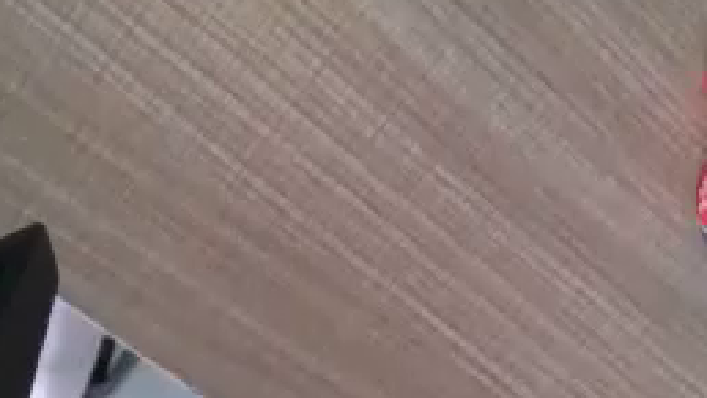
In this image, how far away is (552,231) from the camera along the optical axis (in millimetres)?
265

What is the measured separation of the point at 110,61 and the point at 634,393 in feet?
0.61

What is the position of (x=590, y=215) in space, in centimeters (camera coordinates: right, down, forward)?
(6.9, 0.5, 26.4)

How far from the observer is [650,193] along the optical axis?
0.861 feet

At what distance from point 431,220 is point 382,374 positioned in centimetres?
5.2

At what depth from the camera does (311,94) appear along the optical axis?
9.94 inches

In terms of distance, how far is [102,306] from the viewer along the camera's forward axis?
0.27 m

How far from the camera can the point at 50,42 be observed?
0.25 meters

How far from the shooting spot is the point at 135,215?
0.855 feet

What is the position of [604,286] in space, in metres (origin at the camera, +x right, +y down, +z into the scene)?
(0.075, 0.027, 0.270)

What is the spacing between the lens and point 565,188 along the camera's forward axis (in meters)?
0.26

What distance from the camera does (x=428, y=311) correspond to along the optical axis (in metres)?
0.27

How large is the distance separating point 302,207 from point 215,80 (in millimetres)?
43

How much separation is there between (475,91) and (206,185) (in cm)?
8.0

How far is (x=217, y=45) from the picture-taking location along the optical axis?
9.78 inches

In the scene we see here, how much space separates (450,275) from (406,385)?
0.04 metres

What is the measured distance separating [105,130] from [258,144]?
0.142 ft

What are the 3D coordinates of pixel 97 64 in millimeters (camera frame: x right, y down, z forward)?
(-70, -36, 249)
